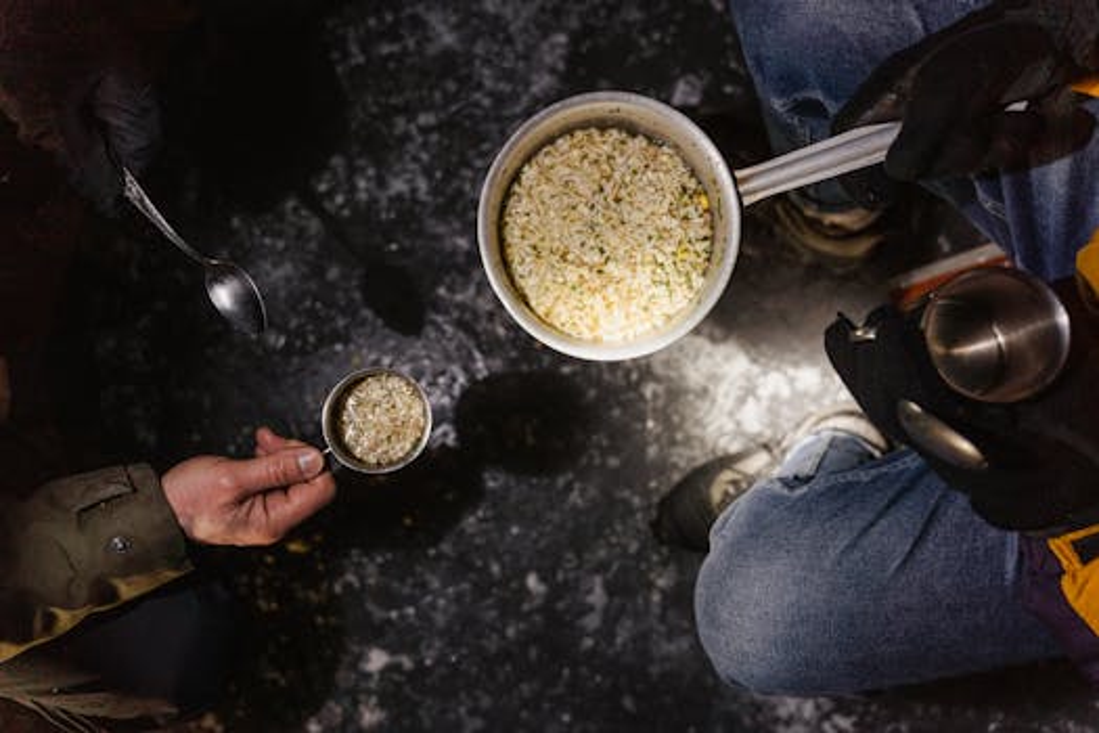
Q1. Is the black glove located at (111, 137) or is the metal cup located at (997, 334) the farther one from the camera?
A1. black glove

Q2. Tell me the distance between the hiking boot located at (744, 472) and the black glove located at (111, 137). [inches] Number only.
A2. 22.4

Q3. Estimate the distance between the camera and the food in metal cup located at (377, 419). [inches] Number only.
A3. 38.0

Q4. For the black glove located at (111, 137), is its width over 8.6 in? Answer yes or no.
A4. No.

